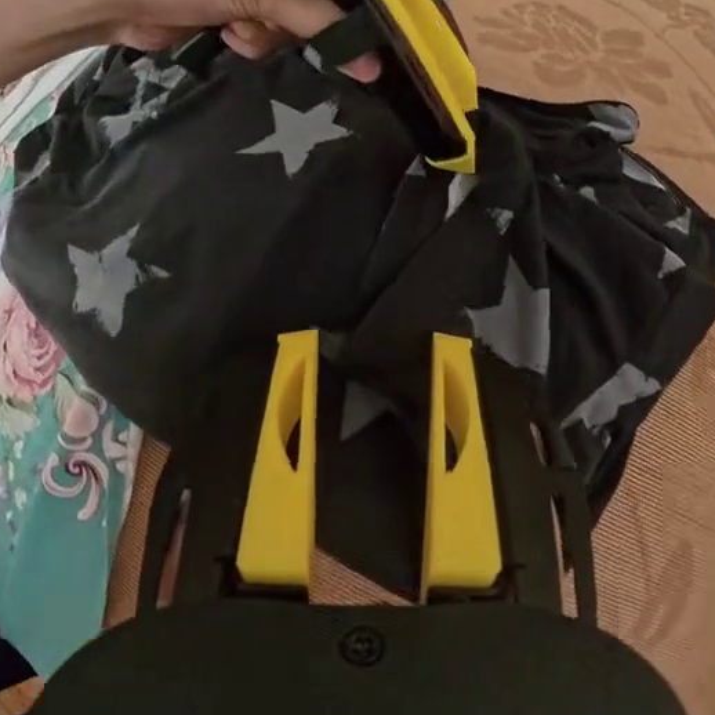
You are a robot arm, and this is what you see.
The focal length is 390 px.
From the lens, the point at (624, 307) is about 7in away.
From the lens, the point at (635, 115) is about 8in away.
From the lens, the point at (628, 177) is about 8in away.
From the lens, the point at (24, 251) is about 9in away.
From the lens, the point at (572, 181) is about 8in away.
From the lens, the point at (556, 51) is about 10in away.
